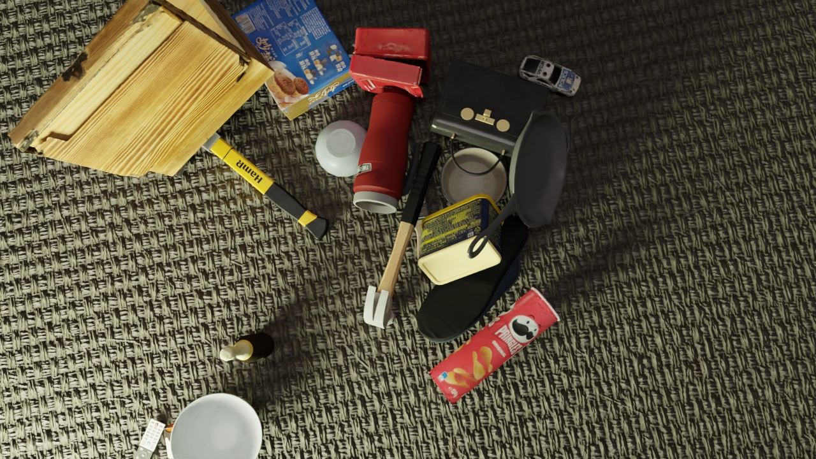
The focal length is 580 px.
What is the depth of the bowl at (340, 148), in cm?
106.1
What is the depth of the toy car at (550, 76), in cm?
105.8
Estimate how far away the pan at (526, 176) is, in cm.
94.5
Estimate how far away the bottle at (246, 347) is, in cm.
95.3
